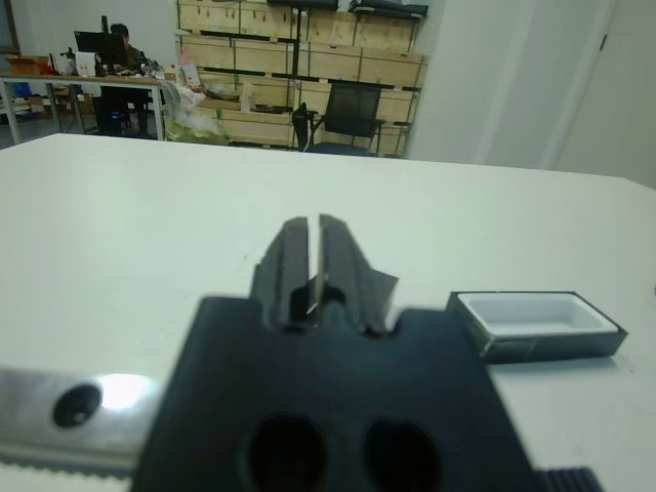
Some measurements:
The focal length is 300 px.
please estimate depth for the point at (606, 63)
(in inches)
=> About 68.1in.
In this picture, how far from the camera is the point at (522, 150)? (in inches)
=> About 87.3in.
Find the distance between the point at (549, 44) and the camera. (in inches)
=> About 75.4in.
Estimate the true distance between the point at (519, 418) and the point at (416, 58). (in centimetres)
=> About 314.3cm.
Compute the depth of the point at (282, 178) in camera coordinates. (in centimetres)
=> About 49.1cm.
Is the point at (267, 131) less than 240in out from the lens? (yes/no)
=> Yes.
